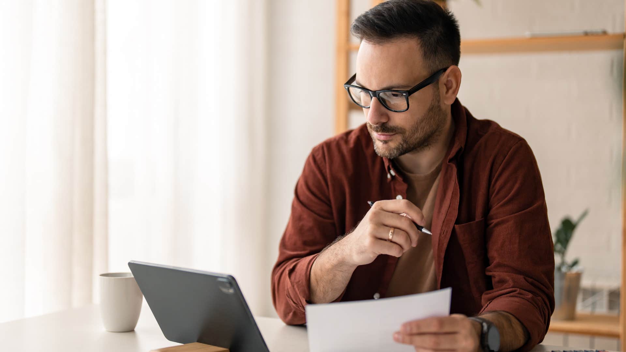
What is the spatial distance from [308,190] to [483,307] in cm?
52

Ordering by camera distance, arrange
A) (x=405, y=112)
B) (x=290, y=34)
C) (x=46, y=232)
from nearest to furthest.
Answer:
(x=405, y=112) → (x=46, y=232) → (x=290, y=34)

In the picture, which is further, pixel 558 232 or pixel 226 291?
pixel 558 232

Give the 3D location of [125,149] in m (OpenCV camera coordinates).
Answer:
(-0.65, -0.09, 2.08)

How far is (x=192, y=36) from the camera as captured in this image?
8.30 ft

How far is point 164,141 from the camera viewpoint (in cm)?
229

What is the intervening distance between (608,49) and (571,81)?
245 mm

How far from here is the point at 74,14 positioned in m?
1.71

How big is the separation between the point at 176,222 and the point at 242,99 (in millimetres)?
733

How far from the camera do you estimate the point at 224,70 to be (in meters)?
2.72

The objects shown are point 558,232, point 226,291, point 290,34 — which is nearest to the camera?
point 226,291

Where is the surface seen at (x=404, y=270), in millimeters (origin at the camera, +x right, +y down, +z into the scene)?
(224, 231, 1471)

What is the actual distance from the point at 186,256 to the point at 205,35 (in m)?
0.97

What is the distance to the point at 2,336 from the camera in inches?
43.1

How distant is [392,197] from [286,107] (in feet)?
5.74

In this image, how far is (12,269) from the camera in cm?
156

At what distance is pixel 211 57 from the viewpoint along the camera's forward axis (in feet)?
8.73

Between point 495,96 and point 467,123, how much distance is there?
127 centimetres

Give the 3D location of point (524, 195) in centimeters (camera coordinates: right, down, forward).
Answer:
(46, 4, 131)

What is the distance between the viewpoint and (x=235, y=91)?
2.80m

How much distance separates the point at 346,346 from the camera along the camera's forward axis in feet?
2.78

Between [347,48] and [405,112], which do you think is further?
[347,48]
